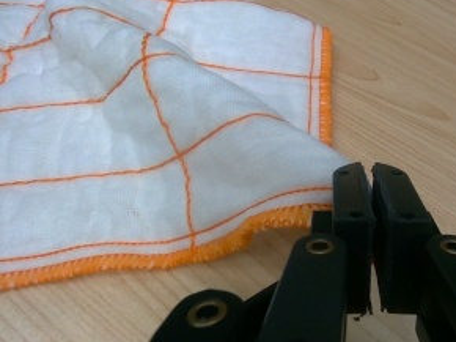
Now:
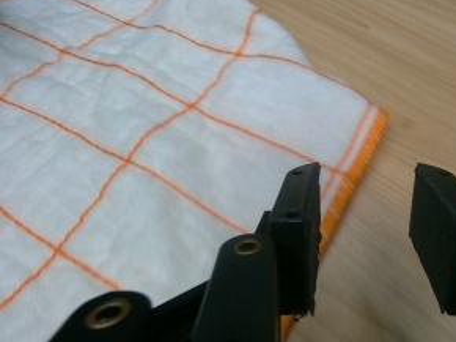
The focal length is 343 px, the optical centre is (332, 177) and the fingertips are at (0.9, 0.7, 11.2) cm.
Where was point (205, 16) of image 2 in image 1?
out of view
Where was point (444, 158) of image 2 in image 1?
[352, 71]
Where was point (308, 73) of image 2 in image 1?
[256, 7]
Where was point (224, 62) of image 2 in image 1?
[163, 8]
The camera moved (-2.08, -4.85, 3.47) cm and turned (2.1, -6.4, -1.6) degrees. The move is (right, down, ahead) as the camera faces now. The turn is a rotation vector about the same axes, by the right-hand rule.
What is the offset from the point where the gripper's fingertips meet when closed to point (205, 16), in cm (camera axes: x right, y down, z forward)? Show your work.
In image 1: out of view, so can't triangulate
Depth ≈ 23.9 cm
Right of the camera ≈ -9.0 cm
Down from the camera ≈ -11.3 cm
From the fingertips = (right, down, depth) − fingertips = (-9.0, -11.3, 23.9) − (0.9, 0.7, 11.2) = (-9.9, -12.0, 12.7) cm
Between the fingers? no
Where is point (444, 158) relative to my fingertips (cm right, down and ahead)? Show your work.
In image 1: (352, 71)
Lens distortion: small
Without the rotation = (352, 71) rotated by (-2.1, 6.4, 1.6) degrees = (393, 84)
Parallax in y = 84 − 158 = -74 px
Pixels from centre = 84 − 177 = -93 px
Depth = (focal length × move down − pixels from centre × move ahead) / parallax = (343 × (-4.85) − (-93) × 3.47) / (-74) = (-1663.55 − (-322.71)) / (-74) = -1340.84 / (-74) = 18.1 cm
Right of the camera = (x − centre x) × depth / focal length = (444 − 332) × 18.1 / 343 = 5.9 cm
Down from the camera = (y − centre y) × depth / focal length = (158 − 177) × 18.1 / 343 = -1.0 cm
From the fingertips = (right, down, depth) − fingertips = (5.9, -1.0, 18.1) − (0.9, 0.7, 11.2) = (5.0, -1.7, 6.9) cm
Between the fingers? no
